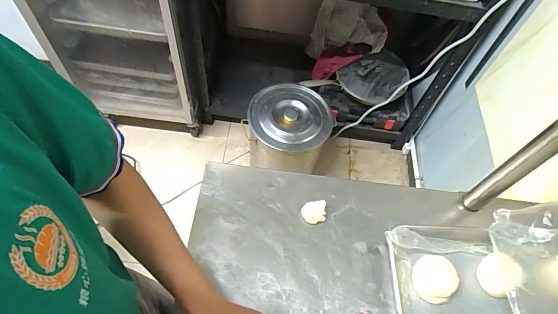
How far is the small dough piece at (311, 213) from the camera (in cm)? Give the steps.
Edges: (300, 212), (326, 212)
Actual size ~ 4.7 cm
Size in pixels = 326 - 300 = 26 px
Focal length ~ 350 px
Depth = focal length * actual size / size in pixels = 350 * 4.7 / 26 = 63.3 cm
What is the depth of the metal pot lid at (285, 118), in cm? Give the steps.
Edges: (246, 119), (334, 119)
Actual size ~ 32.9 cm
Size in pixels = 334 - 246 = 88 px
Depth = focal length * actual size / size in pixels = 350 * 32.9 / 88 = 130.9 cm
